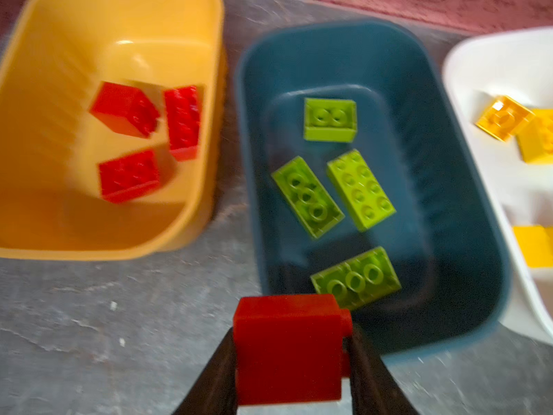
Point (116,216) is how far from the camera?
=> Approx. 22.8 cm.
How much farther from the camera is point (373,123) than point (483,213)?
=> Approx. 8.9 cm.
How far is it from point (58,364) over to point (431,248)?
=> Approx. 32.5 cm.
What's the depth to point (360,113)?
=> Approx. 24.4 cm.
